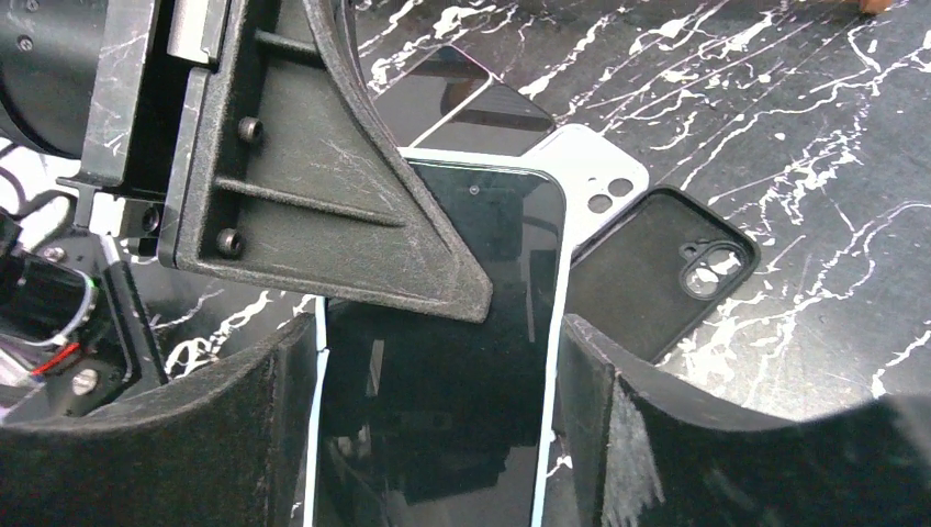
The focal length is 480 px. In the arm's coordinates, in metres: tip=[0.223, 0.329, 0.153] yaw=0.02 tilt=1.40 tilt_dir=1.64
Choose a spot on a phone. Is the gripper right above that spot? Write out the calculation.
Phone: at (494, 253)
Where the gripper would land: (441, 324)
Error right in the picture: about 0.020 m
Error up in the picture: about 0.015 m
Picture right, in the arm's axes = (cos(yaw), sin(yaw)) = (cos(0.02), sin(0.02)) = (1.000, 0.020)
Picture up, in the arm's axes = (-sin(yaw), cos(yaw)) = (-0.020, 1.000)
Move = error right * picture right + error up * picture up = 0.020 * (1.000, 0.020) + 0.015 * (-0.020, 1.000) = (0.020, 0.015) m
New position = tip + move = (0.223, 0.329) + (0.020, 0.015) = (0.243, 0.344) m
Distance to move = sqrt(0.020^2 + 0.015^2) = 0.025 m
Lined up (within 0.02 m)? 0.025 >= 0.02, so no
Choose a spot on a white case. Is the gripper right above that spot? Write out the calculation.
White case: at (598, 181)
Where the gripper would land: (441, 324)
Error right in the picture: about 0.062 m
Error up in the picture: about 0.140 m
Picture right, in the arm's axes = (cos(yaw), sin(yaw)) = (cos(0.02), sin(0.02)) = (1.000, 0.020)
Picture up, in the arm's axes = (-sin(yaw), cos(yaw)) = (-0.020, 1.000)
Move = error right * picture right + error up * picture up = 0.062 * (1.000, 0.020) + 0.140 * (-0.020, 1.000) = (0.059, 0.141) m
New position = tip + move = (0.223, 0.329) + (0.059, 0.141) = (0.282, 0.470) m
Distance to move = sqrt(0.059^2 + 0.141^2) = 0.153 m
Lined up (within 0.02 m)? 0.153 >= 0.02, so no
